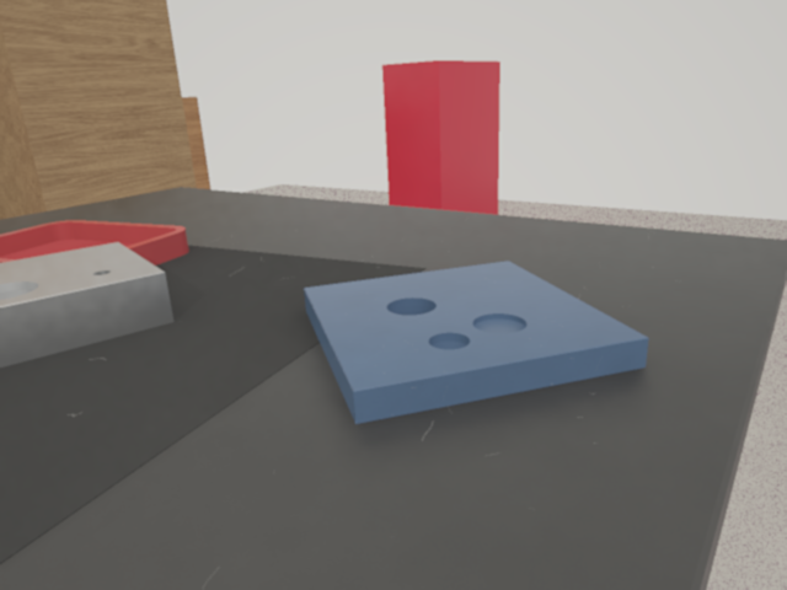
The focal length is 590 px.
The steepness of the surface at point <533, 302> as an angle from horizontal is 0°.
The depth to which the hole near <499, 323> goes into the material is 0.3 centimeters.
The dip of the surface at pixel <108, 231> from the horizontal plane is 90°.
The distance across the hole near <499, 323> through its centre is 2.8 centimeters.
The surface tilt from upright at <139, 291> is 0°.
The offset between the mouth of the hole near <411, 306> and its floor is 1.0 centimeters.
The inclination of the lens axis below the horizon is 19°.
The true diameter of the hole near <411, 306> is 2.9 centimeters.
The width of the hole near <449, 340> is 2.0 centimeters.
